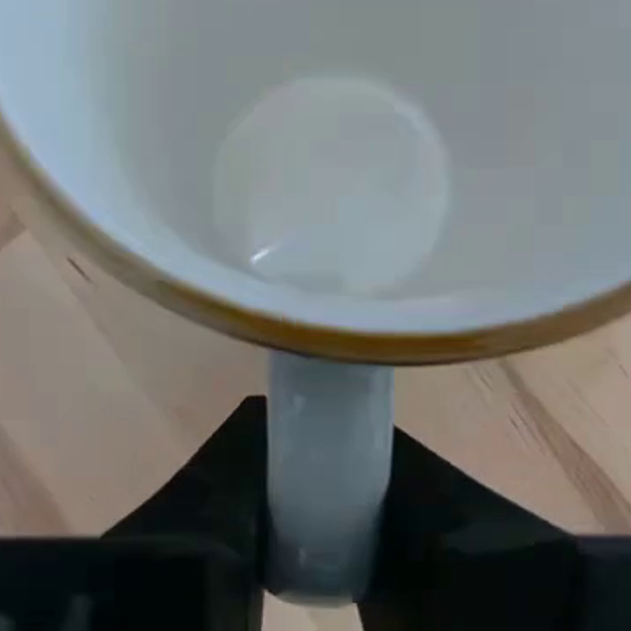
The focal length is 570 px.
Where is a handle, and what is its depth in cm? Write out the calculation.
Position in the image: (330, 437)
Opposite edges: (268, 477), (387, 478)
Size in the image = √((387 − 268)² + (478 − 477)²) = 119 px
Real size ≈ 1.5 cm
Depth = focal length × real size / size in the image = 570 × 1.5 / 119 = 7.2 cm
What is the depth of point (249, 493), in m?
0.068
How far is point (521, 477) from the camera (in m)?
0.169
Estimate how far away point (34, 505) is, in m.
0.171
